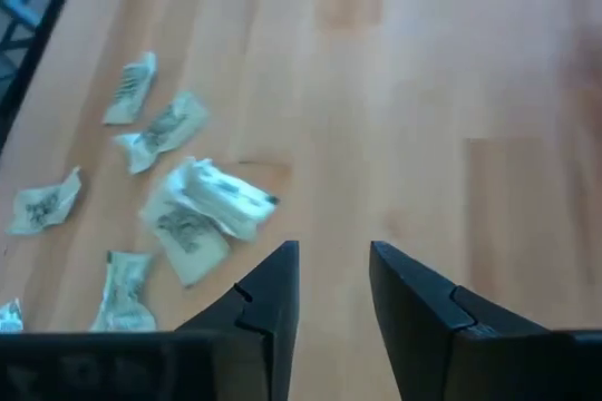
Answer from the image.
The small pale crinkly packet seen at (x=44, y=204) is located 0.215 metres from the end effector's fingertips.
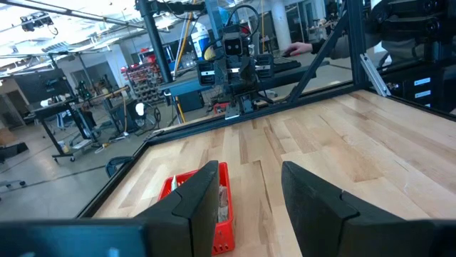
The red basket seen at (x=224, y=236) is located 0.207 metres from the end effector's fingertips.
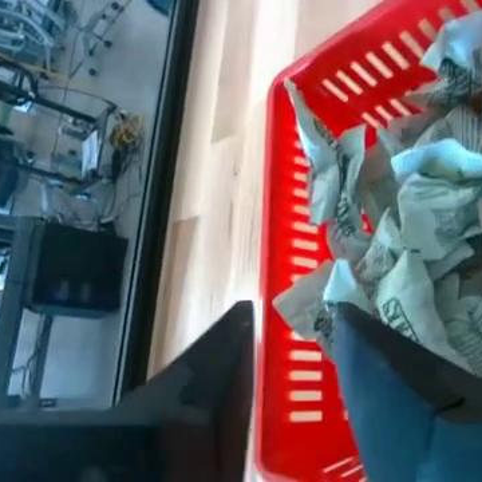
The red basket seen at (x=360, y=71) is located 0.104 metres from the end effector's fingertips.
